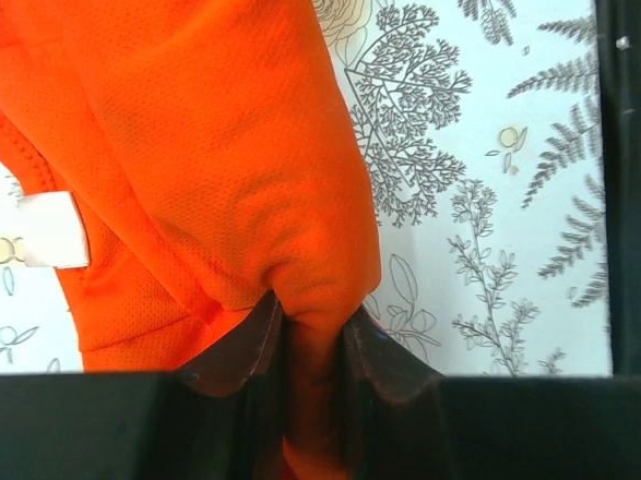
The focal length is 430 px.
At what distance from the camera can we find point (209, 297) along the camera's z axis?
140 mm

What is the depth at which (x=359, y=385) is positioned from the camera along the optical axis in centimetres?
6.8

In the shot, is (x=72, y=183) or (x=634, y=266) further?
(x=634, y=266)

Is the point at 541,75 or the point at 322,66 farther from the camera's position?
the point at 541,75

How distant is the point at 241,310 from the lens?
0.137 m

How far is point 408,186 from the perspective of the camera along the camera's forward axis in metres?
0.164

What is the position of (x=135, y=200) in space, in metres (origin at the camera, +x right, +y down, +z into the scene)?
(-0.057, -0.012, 0.133)

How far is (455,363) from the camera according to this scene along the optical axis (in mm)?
170

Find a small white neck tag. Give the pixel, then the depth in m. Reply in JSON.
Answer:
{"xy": [52, 230], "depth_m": 0.146}

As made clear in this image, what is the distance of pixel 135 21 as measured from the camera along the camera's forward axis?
0.340 feet

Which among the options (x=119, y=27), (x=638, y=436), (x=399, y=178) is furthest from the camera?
(x=399, y=178)

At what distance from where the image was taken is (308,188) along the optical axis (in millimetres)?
109

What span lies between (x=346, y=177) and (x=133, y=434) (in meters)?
0.093

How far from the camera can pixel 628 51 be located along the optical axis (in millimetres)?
168

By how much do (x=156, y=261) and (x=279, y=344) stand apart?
0.208 feet

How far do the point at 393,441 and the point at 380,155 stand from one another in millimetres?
127

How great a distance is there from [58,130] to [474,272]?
153 millimetres

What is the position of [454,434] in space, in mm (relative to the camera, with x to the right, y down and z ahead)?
(10, 14, 30)
